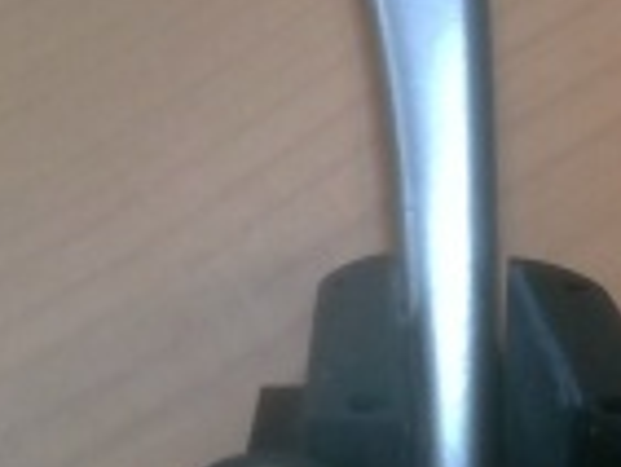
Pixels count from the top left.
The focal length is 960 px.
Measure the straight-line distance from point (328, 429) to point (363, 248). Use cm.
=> Approximately 4.3 cm.
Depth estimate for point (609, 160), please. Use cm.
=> Approximately 12.5 cm.
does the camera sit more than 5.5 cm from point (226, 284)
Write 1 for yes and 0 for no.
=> 1
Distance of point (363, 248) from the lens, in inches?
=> Approximately 4.5 in.
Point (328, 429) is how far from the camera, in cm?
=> Approximately 7.3 cm.
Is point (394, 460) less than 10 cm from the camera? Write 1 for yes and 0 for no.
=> 1
